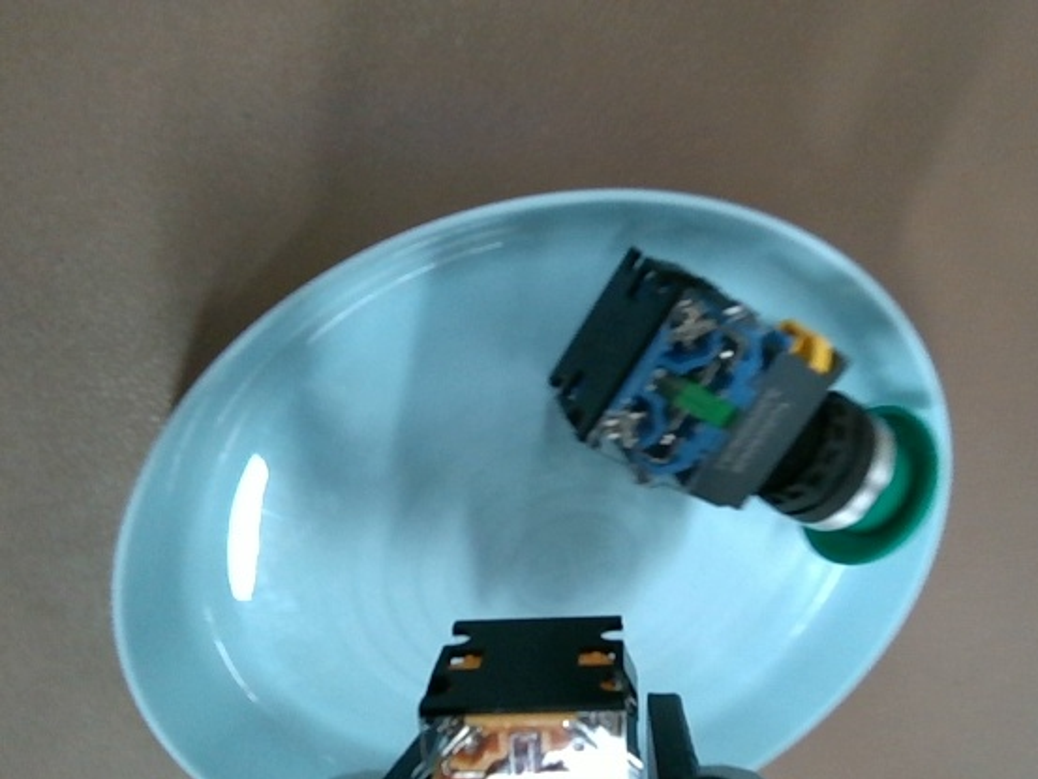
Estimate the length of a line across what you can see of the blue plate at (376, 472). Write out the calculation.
Physical span ≈ 16.4 cm
Edge pixels: (119, 538), (950, 449)
Span in the image = √((950 − 119)² + (538 − 449)²) = 836 px
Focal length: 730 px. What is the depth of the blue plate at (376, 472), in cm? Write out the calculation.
Distance = focal length × physical span / span in the image = 730 × 16.4 / 836 = 14.3 cm
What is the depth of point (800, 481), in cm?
14.5
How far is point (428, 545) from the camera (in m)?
0.16
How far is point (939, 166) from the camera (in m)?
0.15
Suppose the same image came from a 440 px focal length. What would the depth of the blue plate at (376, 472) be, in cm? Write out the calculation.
Distance = focal length × physical span / span in the image = 440 × 16.4 / 836 = 8.6 cm
